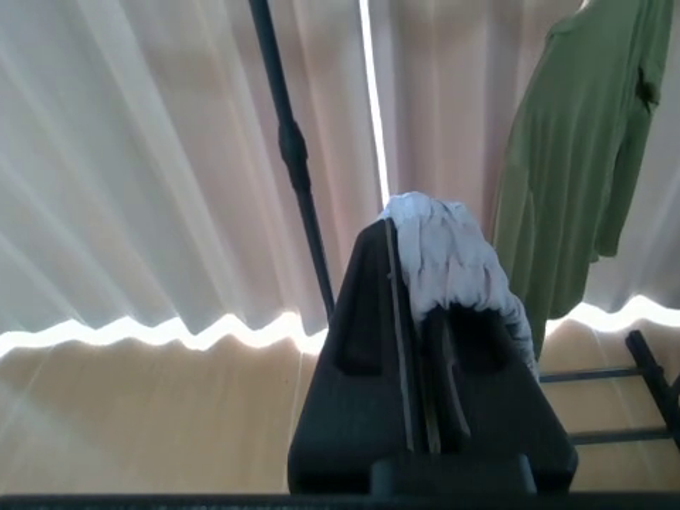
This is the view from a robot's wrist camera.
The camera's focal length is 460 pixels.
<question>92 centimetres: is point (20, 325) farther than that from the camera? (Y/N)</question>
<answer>Y</answer>
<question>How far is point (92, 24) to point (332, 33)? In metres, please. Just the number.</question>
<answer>0.365</answer>
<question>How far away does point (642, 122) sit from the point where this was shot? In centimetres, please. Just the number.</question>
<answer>61.2</answer>
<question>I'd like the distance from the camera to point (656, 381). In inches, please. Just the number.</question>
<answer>40.1</answer>
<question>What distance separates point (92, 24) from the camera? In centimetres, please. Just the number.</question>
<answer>71.4</answer>
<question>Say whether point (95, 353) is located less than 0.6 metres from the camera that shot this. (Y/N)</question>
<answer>N</answer>
